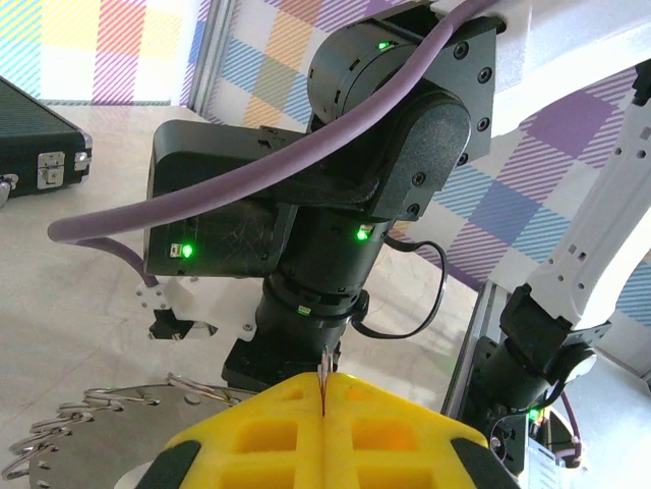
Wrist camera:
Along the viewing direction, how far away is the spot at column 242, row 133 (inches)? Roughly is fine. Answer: 7 in
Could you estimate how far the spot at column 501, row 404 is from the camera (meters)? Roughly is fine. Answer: 0.43 m
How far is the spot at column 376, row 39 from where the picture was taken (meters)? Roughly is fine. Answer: 0.17 m
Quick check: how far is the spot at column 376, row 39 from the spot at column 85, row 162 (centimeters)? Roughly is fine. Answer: 41 cm
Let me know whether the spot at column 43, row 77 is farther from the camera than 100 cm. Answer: nope
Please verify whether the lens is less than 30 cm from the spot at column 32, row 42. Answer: nope
